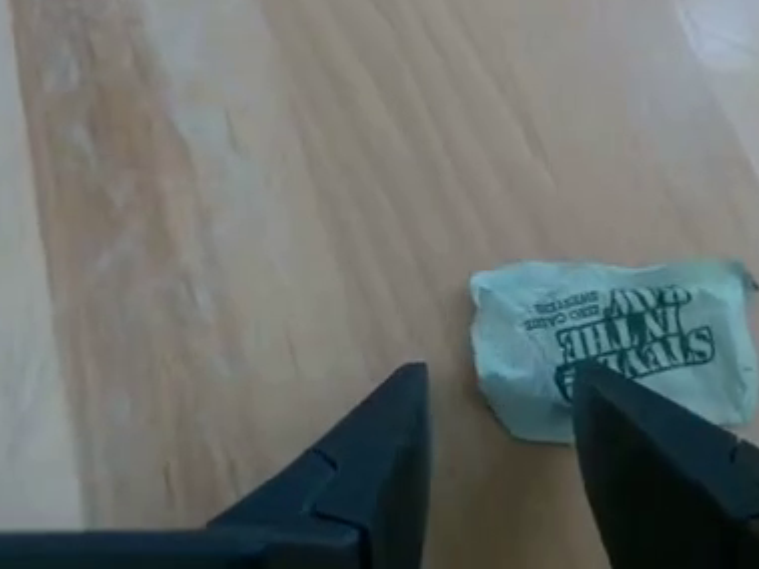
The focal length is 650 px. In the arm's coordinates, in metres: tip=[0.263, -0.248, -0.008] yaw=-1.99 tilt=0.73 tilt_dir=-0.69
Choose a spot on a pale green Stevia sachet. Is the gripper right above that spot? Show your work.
Pale green Stevia sachet: pixel (615, 347)
Going straight down, the gripper lands at: (496, 383)
Gap right in the picture ≈ 0.019 m
Gap up in the picture ≈ 0.006 m
Picture right, in the arm's axes = (cos(yaw), sin(yaw)) = (cos(-1.99), sin(-1.99)) = (-0.407, -0.913)
Picture up, in the arm's axes = (-sin(yaw), cos(yaw)) = (0.913, -0.407)
Move = gap right * picture right + gap up * picture up = 0.019 * (-0.407, -0.913) + 0.006 * (0.913, -0.407) = (-0.002, -0.020) m
New position = tip + move = (0.263, -0.248) + (-0.002, -0.020) = (0.261, -0.268) m
Distance to move = sqrt((-0.002)^2 + (-0.020)^2) = 0.02010 m
Lined up (within 0.02 m)? 0.02010 >= 0.02, so no
